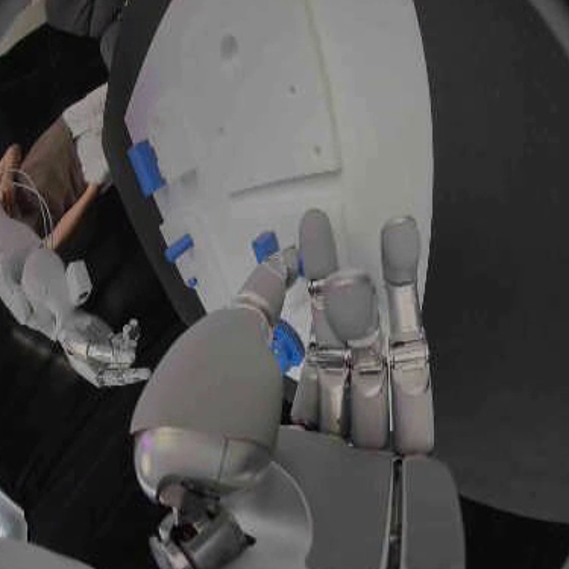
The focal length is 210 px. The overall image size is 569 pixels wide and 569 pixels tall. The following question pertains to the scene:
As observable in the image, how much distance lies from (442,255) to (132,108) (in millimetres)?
364

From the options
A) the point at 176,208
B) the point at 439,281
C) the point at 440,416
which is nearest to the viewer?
the point at 439,281

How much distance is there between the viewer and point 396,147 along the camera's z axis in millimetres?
86

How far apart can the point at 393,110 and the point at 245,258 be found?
0.562 ft

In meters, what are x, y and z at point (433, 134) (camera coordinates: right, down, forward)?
(0.066, -0.056, 0.072)

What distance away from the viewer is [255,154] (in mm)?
136

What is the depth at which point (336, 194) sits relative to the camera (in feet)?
0.397

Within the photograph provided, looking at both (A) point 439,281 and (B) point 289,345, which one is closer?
(A) point 439,281

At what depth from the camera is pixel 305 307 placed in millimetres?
203

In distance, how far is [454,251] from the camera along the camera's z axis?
9.0cm

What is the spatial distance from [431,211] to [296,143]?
0.079 metres

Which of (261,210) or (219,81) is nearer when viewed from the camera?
(219,81)

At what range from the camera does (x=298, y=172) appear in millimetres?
123

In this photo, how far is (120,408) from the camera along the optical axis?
0.869 metres

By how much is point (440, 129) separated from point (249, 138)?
0.114 m

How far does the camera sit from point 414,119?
0.074 m

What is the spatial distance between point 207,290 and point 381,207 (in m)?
0.289

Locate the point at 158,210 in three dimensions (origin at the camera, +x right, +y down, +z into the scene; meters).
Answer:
(-0.226, -0.112, 0.336)

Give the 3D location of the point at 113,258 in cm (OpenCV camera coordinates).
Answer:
(-71.4, -10.4, 70.8)

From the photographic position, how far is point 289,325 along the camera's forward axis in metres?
0.233

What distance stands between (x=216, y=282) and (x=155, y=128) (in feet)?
0.601

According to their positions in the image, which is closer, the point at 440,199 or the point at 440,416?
the point at 440,199

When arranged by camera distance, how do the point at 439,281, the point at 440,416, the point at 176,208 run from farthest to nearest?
the point at 176,208, the point at 440,416, the point at 439,281
